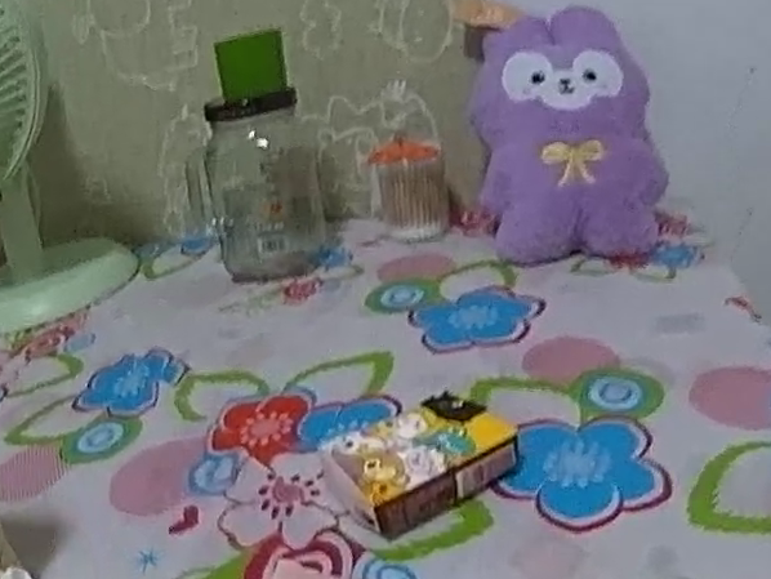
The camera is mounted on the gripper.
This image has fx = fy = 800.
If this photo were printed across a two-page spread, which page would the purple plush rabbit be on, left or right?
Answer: right
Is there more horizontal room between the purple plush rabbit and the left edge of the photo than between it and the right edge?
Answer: yes
